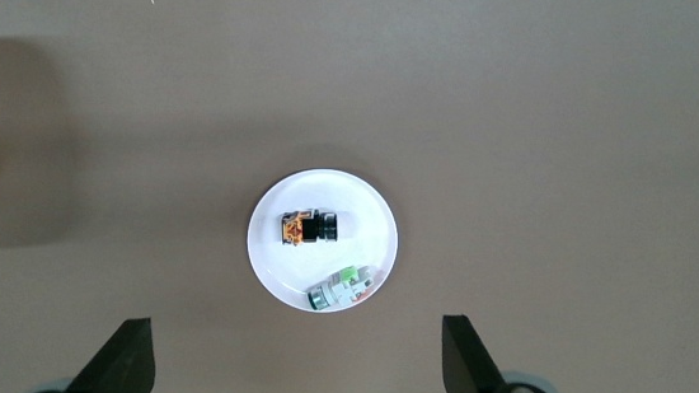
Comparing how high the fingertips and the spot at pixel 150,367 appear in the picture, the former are higher.
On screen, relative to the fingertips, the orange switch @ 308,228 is higher.
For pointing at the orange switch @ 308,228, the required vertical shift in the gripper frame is down.
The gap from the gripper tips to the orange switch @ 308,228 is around 42.7 centimetres.
